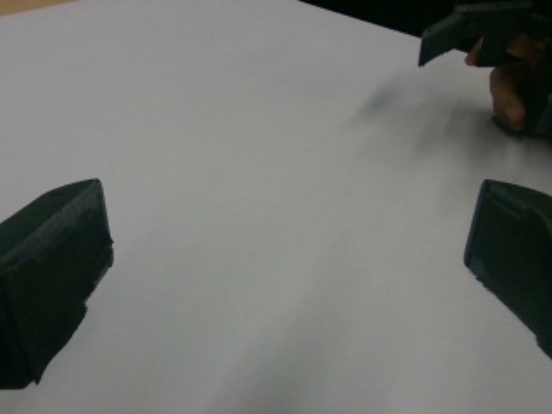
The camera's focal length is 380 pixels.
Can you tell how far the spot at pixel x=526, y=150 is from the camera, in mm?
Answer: 328mm.
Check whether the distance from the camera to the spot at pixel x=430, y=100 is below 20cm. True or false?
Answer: False.
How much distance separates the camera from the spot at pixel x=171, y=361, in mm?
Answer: 149mm.
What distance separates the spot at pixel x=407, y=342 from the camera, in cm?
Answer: 17.6cm.
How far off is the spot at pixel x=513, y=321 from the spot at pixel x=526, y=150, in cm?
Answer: 19.3cm.
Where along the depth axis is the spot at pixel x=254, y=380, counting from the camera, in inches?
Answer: 5.9in.
